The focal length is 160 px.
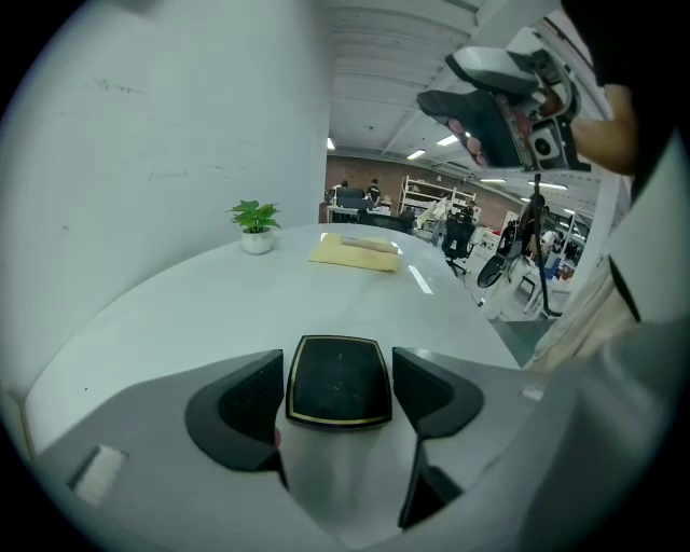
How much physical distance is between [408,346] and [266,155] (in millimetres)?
719

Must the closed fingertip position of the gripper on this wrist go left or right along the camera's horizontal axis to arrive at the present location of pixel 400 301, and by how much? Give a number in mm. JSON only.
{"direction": "right", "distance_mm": 72}

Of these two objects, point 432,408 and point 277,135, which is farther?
point 277,135

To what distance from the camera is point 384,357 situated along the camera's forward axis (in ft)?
0.43

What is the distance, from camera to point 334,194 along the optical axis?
11.659 ft

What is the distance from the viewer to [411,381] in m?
0.07

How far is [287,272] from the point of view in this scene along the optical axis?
246 mm

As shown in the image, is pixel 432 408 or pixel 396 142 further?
pixel 396 142

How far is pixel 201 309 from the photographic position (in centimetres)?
15.1

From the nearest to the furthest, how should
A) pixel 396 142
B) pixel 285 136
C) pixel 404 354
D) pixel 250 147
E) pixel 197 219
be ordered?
1. pixel 404 354
2. pixel 197 219
3. pixel 250 147
4. pixel 285 136
5. pixel 396 142

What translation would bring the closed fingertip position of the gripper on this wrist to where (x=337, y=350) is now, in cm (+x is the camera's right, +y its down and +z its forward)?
(-1.0, 0.4, 0.4)

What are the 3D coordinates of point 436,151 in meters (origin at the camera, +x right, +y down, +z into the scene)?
(2.691, -3.437, 3.552)

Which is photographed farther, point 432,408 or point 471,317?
point 471,317

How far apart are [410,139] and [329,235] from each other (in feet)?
15.55

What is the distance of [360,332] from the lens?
0.16 m

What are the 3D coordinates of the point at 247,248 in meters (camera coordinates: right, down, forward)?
(-0.171, -0.046, 0.274)

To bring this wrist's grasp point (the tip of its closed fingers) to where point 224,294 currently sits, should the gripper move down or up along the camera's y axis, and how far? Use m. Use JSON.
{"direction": "up", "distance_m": 0.026}

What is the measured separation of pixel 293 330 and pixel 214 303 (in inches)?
4.26

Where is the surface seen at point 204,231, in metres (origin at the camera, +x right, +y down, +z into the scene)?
(-0.317, -0.098, 0.308)

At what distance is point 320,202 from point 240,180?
130.5 centimetres

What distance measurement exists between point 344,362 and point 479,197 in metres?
6.38

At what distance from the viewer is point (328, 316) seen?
17.2 centimetres

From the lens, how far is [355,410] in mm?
77

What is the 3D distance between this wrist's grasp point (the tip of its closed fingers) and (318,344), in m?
0.03

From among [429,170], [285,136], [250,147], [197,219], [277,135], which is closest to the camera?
[197,219]

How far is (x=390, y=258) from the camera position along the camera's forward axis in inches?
11.65

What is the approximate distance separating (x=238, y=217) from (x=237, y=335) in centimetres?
20.1
